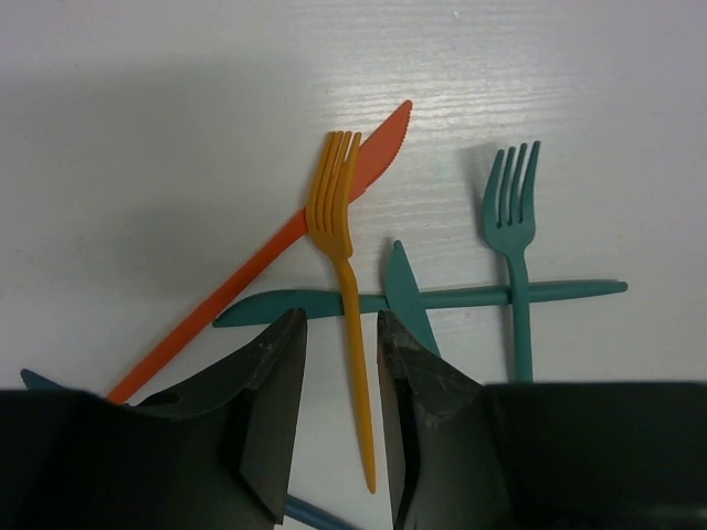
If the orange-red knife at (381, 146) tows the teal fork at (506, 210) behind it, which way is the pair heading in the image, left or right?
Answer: Left.
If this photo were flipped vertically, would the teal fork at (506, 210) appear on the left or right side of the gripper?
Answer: Right.
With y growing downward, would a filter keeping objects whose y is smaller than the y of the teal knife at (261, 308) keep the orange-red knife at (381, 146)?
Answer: Yes.
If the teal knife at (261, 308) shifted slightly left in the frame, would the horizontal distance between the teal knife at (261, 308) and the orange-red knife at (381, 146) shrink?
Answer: No.
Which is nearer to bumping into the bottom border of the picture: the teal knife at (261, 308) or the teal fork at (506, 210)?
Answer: The teal knife.
